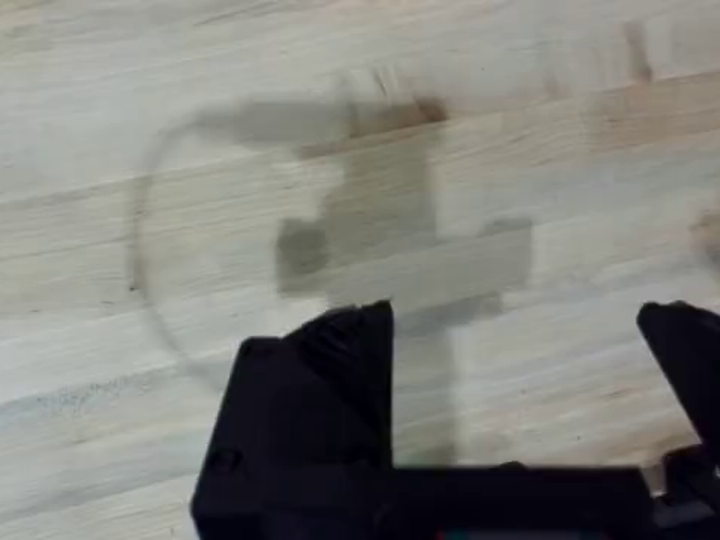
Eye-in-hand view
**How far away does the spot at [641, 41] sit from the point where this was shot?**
40.5 centimetres

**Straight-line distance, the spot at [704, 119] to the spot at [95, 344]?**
49.9 centimetres

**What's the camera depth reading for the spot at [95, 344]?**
41.4 centimetres

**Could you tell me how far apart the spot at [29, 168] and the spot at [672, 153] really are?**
47.7 centimetres

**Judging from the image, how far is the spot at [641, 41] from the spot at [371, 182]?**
23.2 centimetres

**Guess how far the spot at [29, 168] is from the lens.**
39.0 centimetres

